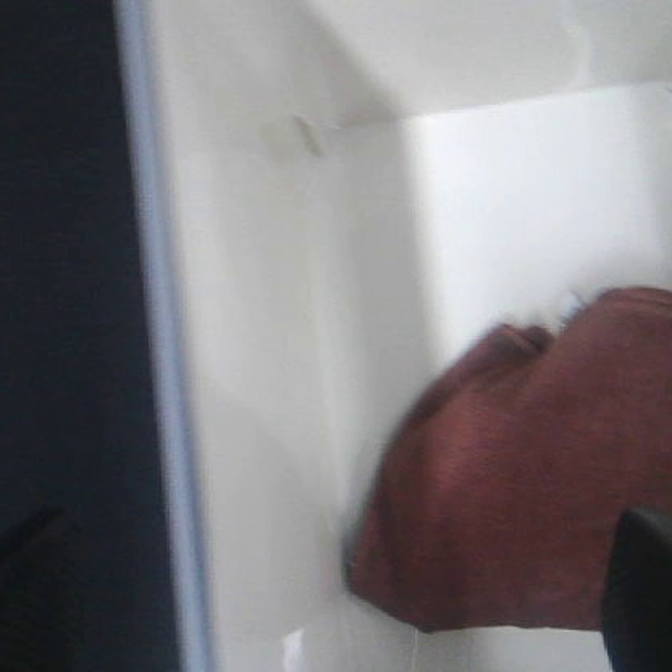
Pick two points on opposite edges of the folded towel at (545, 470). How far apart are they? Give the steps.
Actual size ≈ 14.3 cm
Edges: (545, 328), (545, 627)
Apparent size = 627 − 328 = 299 px
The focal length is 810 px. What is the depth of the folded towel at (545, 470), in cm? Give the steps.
Distance from the camera = focal length × actual size / apparent size = 810 × 14.3 / 299 = 38.7 cm
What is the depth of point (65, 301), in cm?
44.6
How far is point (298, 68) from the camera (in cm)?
36.2
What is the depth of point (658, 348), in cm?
38.4
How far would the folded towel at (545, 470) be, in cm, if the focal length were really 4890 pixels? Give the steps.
Distance from the camera = focal length × actual size / apparent size = 4890 × 14.3 / 299 = 233.9 cm
